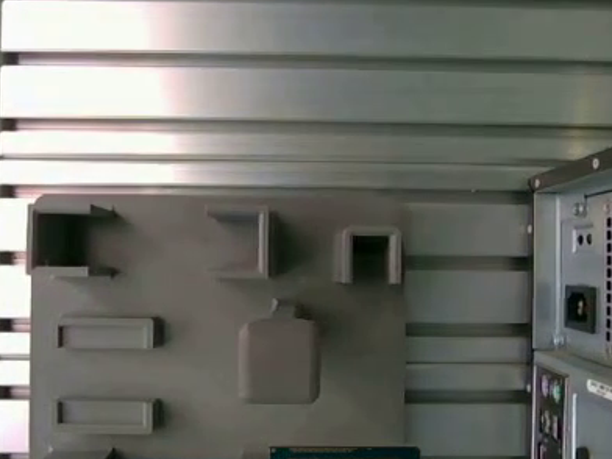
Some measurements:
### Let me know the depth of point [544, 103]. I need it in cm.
37.4 centimeters from the camera.

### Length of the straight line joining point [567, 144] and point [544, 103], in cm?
Somewhere around 2.8 centimeters.

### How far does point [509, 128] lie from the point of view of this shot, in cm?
Roughly 37.3 centimeters from the viewpoint.

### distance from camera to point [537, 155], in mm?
The depth is 372 millimeters.

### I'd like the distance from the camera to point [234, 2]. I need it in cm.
Estimated at 37.6 centimeters.

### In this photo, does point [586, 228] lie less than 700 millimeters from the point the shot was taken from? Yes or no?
Yes

